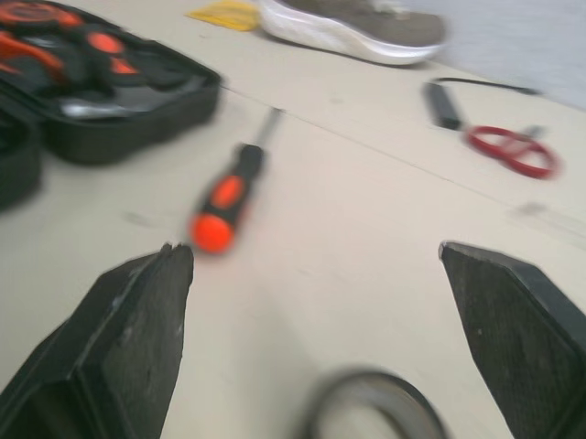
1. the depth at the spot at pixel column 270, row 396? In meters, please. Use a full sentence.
From the viewpoint of this photo, the spot at pixel column 270, row 396 is 0.151 m away.
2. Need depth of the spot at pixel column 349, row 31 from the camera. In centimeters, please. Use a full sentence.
In this image, the depth of the spot at pixel column 349, row 31 is roughly 52.1 cm.
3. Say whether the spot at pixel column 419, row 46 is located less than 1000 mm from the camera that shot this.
Yes.
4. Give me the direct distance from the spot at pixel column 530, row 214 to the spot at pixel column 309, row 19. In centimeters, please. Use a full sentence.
The Euclidean distance from the spot at pixel column 530, row 214 to the spot at pixel column 309, row 19 measures 39.1 cm.
